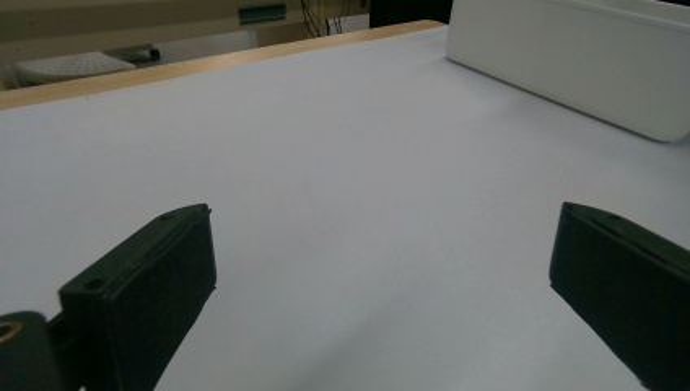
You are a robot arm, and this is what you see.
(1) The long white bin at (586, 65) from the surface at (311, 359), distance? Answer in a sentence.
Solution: The distance separating the long white bin at (586, 65) and the surface at (311, 359) is roughly 36.3 centimetres.
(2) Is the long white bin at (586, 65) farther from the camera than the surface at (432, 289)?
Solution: Yes.
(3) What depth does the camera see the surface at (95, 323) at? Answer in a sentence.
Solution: In this image, the depth of the surface at (95, 323) is roughly 5.5 centimetres.
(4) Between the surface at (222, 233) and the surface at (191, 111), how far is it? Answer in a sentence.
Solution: The real-world distance between the surface at (191, 111) and the surface at (222, 233) is approximately 15.4 centimetres.
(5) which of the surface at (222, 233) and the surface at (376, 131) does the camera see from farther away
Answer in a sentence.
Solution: Out of the surface at (222, 233) and the surface at (376, 131), the one further from the camera is the surface at (376, 131).
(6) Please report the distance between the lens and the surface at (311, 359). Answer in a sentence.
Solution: From where the picture was taken, the surface at (311, 359) is about 14.9 centimetres away.
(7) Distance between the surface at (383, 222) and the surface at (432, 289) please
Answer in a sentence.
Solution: Taking depth into account, the surface at (383, 222) and the surface at (432, 289) are 5.2 centimetres apart.
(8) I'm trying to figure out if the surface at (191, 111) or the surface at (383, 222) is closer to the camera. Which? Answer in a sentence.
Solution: Comparing the surface at (191, 111) and the surface at (383, 222), the smaller distance from the camera belongs to the surface at (383, 222).
